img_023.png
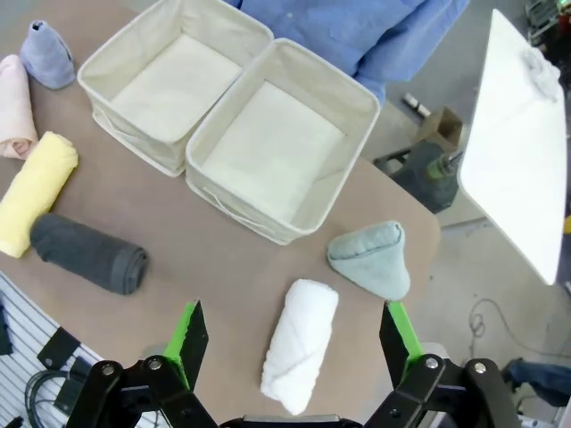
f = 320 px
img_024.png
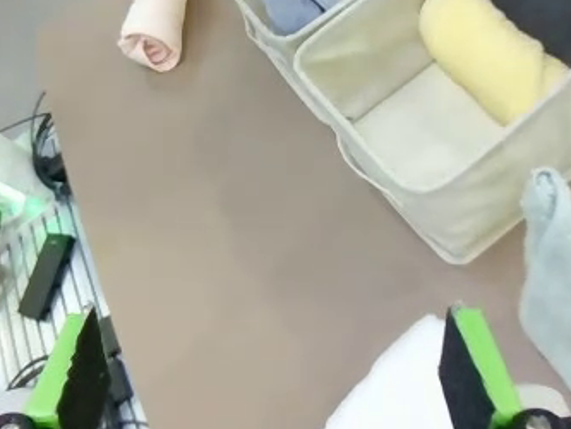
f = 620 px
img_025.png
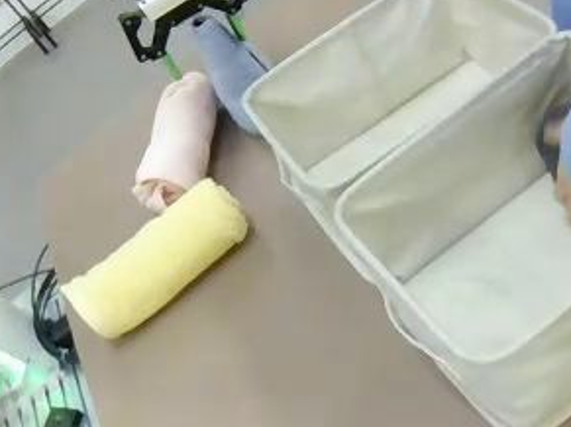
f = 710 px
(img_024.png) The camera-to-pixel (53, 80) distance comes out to 100 cm.
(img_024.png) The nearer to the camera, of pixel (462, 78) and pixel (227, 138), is pixel (462, 78).
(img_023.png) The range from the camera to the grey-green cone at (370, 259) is 48 cm.
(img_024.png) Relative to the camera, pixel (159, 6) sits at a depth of 84 cm.
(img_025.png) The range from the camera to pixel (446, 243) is 68 cm.
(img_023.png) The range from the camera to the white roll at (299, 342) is 49 cm.
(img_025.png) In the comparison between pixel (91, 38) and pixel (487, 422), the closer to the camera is pixel (487, 422).
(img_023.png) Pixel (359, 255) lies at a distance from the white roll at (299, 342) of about 17 cm.
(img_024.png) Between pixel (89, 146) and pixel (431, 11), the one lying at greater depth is pixel (89, 146).
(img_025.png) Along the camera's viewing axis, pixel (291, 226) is 81 cm out.
